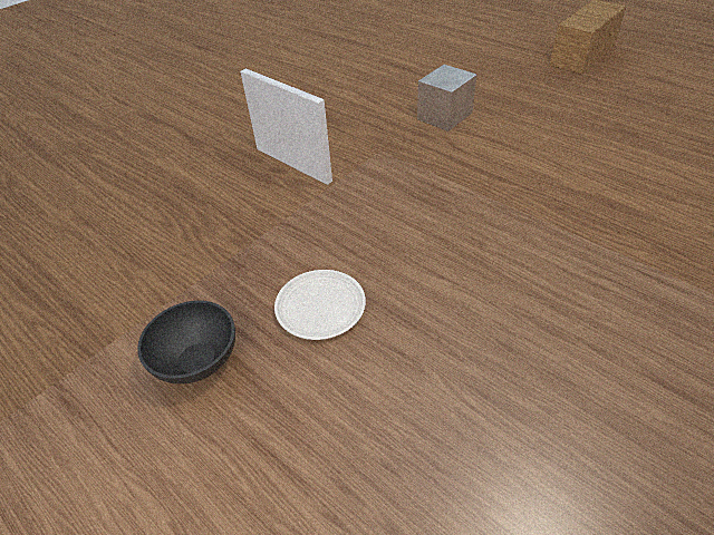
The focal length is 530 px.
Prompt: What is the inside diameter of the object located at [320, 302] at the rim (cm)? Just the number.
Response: 15.4

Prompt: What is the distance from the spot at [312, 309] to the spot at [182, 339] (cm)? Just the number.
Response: 23.0

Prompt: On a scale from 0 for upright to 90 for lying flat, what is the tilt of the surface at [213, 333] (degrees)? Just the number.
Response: 51

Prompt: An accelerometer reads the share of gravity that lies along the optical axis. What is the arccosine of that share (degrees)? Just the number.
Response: 44

